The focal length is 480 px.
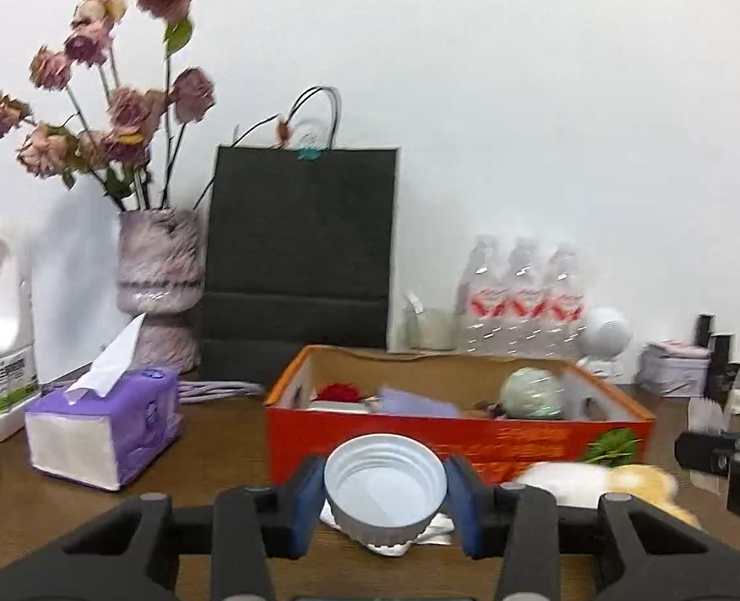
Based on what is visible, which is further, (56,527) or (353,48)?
(353,48)

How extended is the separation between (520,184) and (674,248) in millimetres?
308

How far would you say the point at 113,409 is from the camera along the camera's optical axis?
32.8cm

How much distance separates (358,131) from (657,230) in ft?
1.727

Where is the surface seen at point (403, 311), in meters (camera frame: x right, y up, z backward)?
(0.052, -0.017, -0.736)

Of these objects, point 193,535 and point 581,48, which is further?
point 581,48

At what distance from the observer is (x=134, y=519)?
80mm

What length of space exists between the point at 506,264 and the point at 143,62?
2.317ft

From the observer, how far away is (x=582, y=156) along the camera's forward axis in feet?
2.326

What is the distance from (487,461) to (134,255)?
1.748 feet

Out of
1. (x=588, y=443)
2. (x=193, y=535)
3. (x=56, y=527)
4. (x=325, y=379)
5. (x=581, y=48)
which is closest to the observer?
(x=193, y=535)

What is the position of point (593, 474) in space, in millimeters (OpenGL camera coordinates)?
(154, -118, -291)

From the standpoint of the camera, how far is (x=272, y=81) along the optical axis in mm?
707

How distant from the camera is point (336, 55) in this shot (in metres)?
0.701

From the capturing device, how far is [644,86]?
0.690 metres

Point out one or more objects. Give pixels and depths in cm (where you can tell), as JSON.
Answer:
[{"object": "orange box", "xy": [454, 442]}, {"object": "white lid", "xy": [385, 490], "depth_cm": 13.0}]

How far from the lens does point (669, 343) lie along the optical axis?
0.718m

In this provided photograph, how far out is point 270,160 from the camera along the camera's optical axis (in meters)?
0.620
